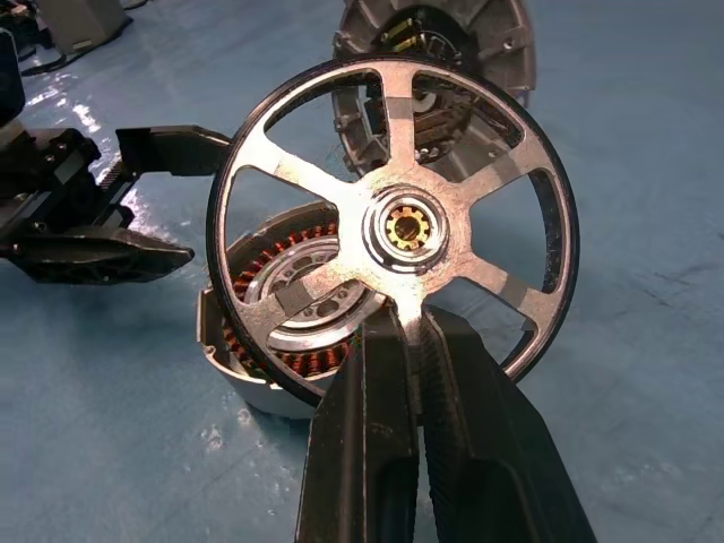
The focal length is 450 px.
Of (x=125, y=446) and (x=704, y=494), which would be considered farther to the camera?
(x=125, y=446)

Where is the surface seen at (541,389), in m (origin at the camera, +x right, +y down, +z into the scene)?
(0.066, 0.042, 0.156)

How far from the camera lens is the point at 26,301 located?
270mm

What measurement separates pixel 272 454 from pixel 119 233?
0.376 feet

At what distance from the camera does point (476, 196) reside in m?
0.10

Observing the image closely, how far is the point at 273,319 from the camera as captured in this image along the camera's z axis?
0.310 feet

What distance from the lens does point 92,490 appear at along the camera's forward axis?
0.18 meters

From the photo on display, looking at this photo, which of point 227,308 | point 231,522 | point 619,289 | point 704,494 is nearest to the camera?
point 227,308

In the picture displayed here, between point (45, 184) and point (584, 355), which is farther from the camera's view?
point (45, 184)

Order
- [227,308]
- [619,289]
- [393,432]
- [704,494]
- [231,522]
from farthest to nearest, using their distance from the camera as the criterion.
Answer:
[619,289]
[231,522]
[704,494]
[227,308]
[393,432]

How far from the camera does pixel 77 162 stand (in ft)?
0.69

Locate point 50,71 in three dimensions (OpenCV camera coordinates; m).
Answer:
(-0.465, -0.306, 0.677)

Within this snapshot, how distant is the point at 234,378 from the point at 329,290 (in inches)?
2.82

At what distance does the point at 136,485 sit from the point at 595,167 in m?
0.26

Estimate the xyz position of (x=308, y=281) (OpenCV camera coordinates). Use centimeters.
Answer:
(-1.0, 0.2, 9.6)

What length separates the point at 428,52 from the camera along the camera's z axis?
14.1 cm

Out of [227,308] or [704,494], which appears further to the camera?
[704,494]

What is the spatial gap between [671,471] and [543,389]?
0.04m

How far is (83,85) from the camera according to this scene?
58.6cm

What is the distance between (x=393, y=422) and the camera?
6.4 centimetres

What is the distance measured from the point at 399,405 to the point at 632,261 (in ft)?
0.53

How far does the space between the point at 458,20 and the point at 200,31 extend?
61.3cm

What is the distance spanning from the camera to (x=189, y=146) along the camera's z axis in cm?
22.6
